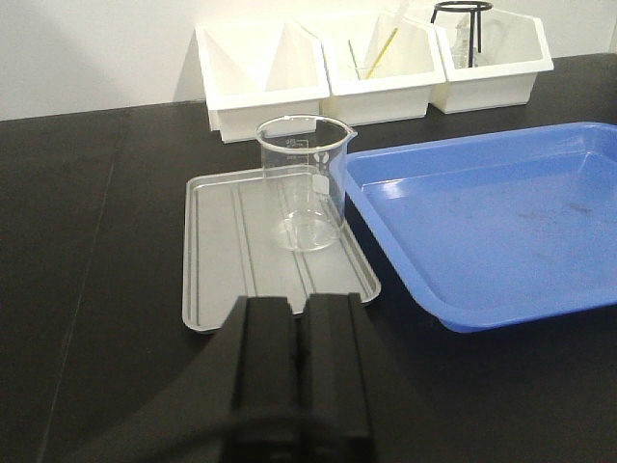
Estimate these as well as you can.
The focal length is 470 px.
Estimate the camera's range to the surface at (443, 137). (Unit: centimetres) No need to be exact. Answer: 61 cm.
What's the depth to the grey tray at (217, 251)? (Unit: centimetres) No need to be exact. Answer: 41 cm.
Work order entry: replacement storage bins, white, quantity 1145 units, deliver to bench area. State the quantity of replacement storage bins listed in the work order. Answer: The work order lists 1145 units.
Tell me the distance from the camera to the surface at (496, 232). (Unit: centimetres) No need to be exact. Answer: 41 cm.
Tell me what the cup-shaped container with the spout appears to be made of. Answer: It appears to be made of clear glass.
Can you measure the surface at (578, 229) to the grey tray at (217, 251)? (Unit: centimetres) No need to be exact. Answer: 31 cm.
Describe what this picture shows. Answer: A dark gripper points over a black work surface that holds a clear beaker on a pale grey tray, a blue tray to its right, and a row of white bins along the back.
